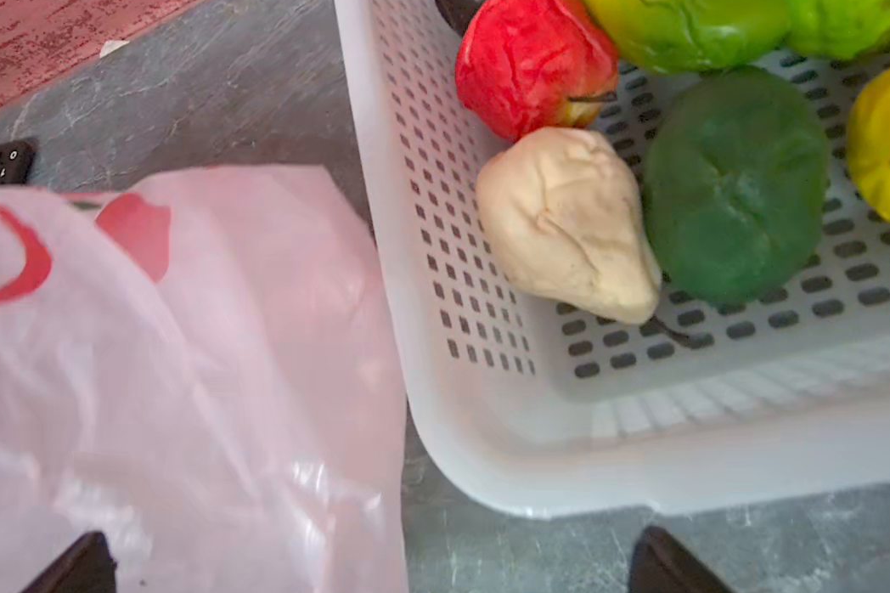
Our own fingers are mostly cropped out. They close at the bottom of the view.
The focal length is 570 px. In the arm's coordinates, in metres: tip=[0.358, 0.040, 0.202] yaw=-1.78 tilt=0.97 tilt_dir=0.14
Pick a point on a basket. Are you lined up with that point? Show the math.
Basket: pixel (369, 98)
Spot straight below the gripper: (551, 533)
Offset right in the picture ≈ -0.033 m
Offset up in the picture ≈ 0.152 m
Picture right, in the arm's axes = (cos(yaw), sin(yaw)) = (cos(-1.78), sin(-1.78)) = (-0.208, -0.978)
Picture up, in the arm's axes = (-sin(yaw), cos(yaw)) = (0.978, -0.208)
Move = offset right * picture right + offset up * picture up = -0.033 * (-0.208, -0.978) + 0.152 * (0.978, -0.208) = (0.156, 0.001) m
New position = tip + move = (0.358, 0.040) + (0.156, 0.001) = (0.514, 0.041) m
Length of the move = sqrt(0.156^2 + 0.001^2) = 0.156 m
Lined up (within 0.02 m)? 0.156 >= 0.02, so no
